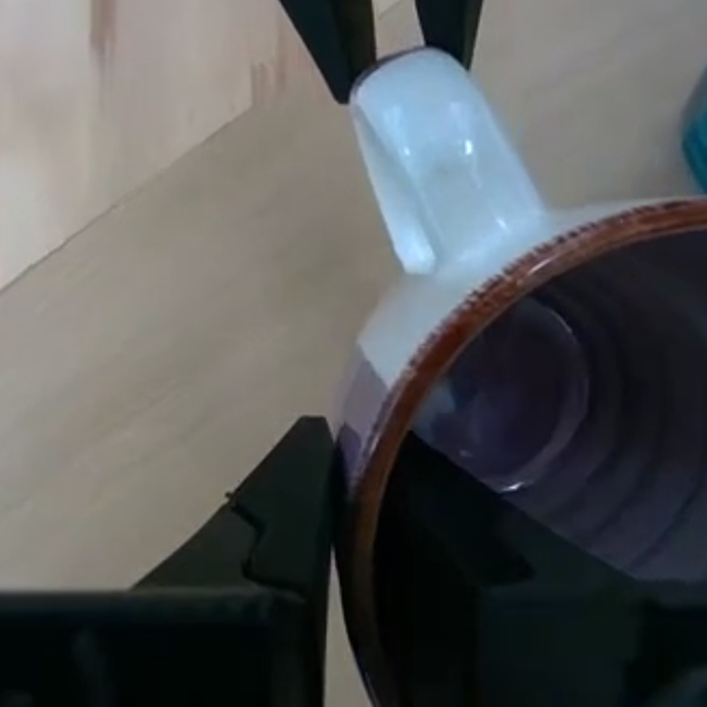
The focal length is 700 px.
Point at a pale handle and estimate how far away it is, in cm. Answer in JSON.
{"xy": [444, 167], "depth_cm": 10.7}
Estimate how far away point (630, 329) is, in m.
0.141
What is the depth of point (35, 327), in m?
0.257
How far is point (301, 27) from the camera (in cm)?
12.9
